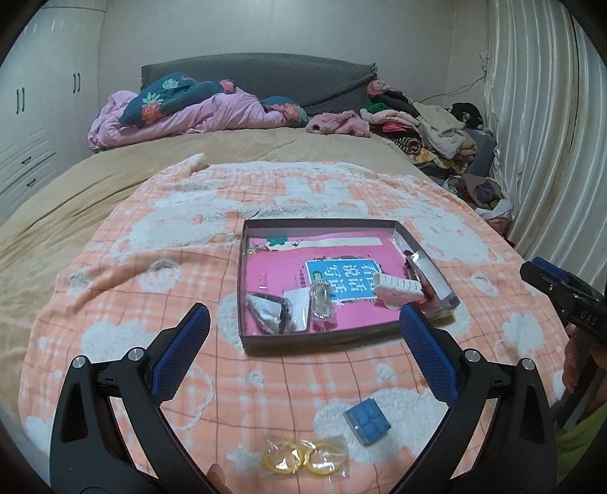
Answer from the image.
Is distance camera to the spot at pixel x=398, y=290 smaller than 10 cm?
no
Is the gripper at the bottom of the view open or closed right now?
It is open.
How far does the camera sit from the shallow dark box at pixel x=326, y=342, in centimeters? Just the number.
24.8
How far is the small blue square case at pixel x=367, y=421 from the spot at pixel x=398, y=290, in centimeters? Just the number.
17.8
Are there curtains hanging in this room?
Yes, on the right side.
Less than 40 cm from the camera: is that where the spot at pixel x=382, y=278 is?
yes
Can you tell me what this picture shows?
A black gripper with blue pads reaches over a bed where a shallow tray of small items sits on a patterned blanket, with bedding and a heap of clothes behind it.
